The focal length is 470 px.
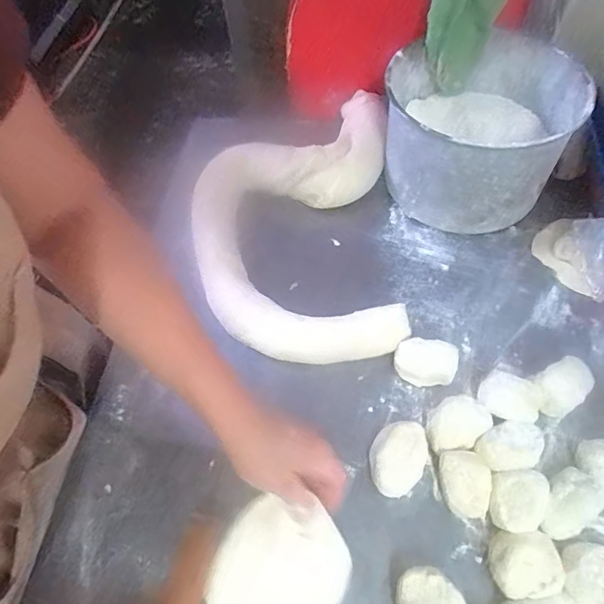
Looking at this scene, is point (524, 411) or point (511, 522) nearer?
point (511, 522)

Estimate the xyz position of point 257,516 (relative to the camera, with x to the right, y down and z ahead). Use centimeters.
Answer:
(-3.8, 18.5, 40.7)

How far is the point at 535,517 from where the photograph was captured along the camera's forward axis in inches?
14.87

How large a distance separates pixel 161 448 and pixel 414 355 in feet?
0.86

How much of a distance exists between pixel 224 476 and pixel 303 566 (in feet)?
0.34

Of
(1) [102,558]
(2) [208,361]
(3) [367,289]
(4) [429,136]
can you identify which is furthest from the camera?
(3) [367,289]

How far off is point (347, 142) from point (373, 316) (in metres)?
0.23

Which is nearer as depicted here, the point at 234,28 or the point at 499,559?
the point at 499,559

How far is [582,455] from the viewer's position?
0.41 m

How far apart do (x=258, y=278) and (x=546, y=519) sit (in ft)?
1.21

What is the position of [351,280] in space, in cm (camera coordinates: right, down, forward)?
(5.8, -2.5, 54.6)

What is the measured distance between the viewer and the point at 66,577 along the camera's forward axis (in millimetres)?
405

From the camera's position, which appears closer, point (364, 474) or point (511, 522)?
point (511, 522)

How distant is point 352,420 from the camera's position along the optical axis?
0.46 m

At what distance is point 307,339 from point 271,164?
24.0 centimetres

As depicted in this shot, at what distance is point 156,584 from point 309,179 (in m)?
0.45

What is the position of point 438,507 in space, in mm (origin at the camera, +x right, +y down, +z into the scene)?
(122, 182, 413)

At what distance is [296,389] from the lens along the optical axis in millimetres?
479

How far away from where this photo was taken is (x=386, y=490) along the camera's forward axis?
16.22 inches

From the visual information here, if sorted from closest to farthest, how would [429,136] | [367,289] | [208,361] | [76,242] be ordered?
[76,242] → [208,361] → [429,136] → [367,289]

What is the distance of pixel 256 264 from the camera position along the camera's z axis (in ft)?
1.82

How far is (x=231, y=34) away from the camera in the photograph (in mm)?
1193

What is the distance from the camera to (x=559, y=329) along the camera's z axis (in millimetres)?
491
